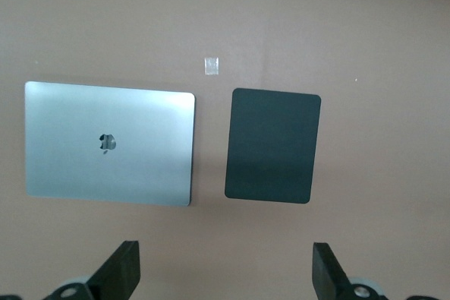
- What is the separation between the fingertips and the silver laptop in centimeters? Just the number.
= 44.9
